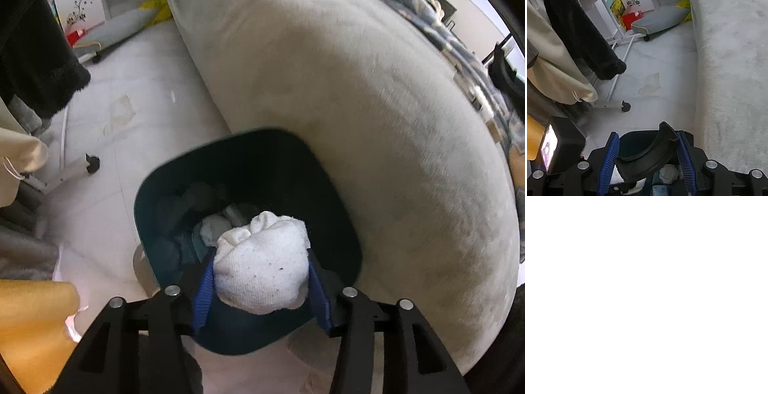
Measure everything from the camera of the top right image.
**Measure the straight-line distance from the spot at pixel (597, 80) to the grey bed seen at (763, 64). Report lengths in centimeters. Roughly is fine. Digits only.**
103

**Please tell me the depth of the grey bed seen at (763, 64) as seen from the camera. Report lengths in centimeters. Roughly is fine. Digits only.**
20

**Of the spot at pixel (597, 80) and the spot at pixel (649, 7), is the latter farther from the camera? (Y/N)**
Y.

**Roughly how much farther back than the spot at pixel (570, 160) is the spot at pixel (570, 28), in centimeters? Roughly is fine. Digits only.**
27

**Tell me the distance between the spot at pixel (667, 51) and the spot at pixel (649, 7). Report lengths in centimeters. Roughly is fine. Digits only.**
71

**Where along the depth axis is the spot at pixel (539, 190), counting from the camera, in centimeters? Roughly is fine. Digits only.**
5

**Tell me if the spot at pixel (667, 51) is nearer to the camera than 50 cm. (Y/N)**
N.

